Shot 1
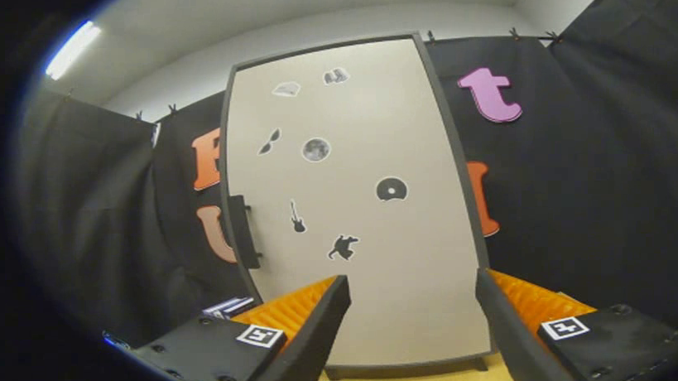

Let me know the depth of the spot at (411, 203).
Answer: 40.5cm
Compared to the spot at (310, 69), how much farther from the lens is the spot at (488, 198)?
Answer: 39.0cm
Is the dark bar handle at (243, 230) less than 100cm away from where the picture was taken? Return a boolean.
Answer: true
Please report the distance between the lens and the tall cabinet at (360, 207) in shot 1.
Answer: 42.4cm
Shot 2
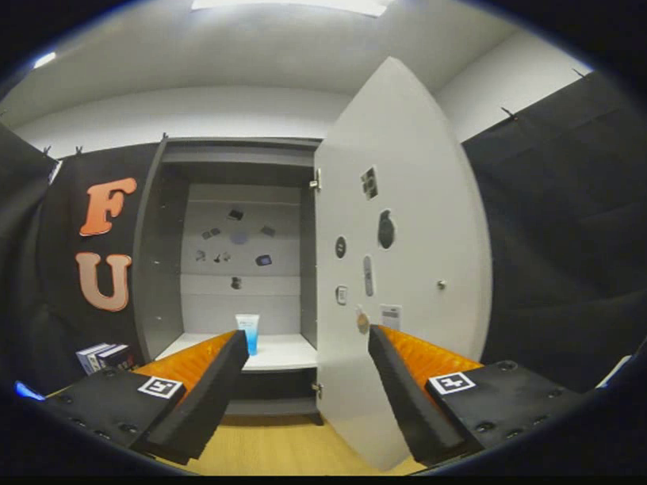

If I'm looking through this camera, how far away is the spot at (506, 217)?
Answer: 90.7cm
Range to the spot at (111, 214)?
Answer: 83.9cm
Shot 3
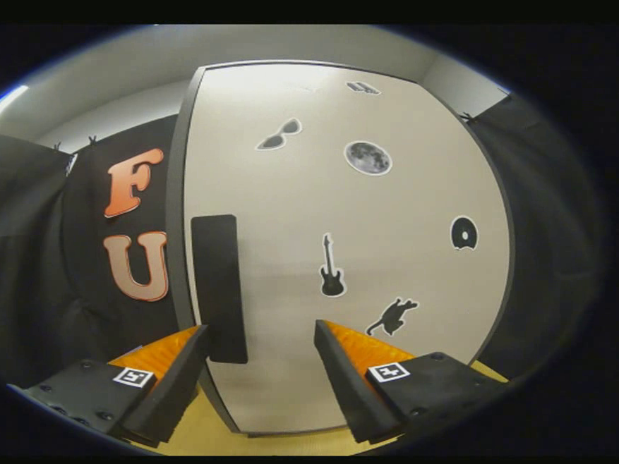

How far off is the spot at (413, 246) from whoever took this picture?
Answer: 22.1cm
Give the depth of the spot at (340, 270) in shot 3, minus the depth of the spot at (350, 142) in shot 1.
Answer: -22.9cm
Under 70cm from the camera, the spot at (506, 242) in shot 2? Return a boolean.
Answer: false
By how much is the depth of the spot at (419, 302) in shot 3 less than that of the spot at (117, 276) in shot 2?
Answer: 58.8cm
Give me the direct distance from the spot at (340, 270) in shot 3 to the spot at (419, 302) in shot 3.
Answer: 10.2cm
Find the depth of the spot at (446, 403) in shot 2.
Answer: 6.3cm
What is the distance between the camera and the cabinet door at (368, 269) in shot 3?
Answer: 21.1cm
